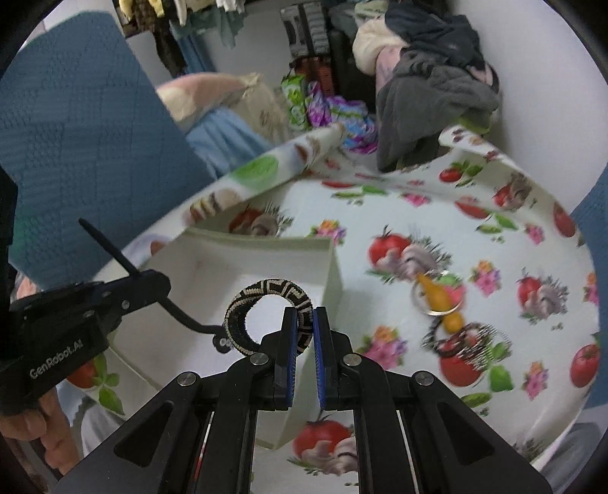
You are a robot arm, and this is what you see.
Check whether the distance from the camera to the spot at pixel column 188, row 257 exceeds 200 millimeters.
Yep
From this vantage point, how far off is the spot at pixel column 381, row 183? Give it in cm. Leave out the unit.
59.7
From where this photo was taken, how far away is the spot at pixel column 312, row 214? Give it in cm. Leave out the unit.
36.1
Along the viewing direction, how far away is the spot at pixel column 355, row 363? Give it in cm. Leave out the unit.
7.6
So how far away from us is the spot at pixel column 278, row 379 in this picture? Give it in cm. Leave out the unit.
7.1
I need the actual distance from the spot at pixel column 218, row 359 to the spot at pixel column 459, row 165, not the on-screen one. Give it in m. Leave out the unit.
0.677
